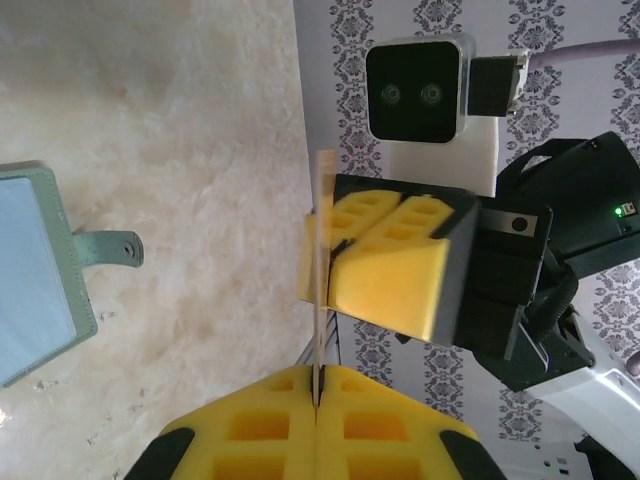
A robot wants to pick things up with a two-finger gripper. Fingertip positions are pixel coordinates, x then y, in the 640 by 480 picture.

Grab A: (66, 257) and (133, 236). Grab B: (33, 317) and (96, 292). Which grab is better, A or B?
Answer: A

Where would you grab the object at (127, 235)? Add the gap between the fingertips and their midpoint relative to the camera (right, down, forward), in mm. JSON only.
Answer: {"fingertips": [[100, 219], [106, 276]], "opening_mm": 35, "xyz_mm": [-127, 3, 237]}

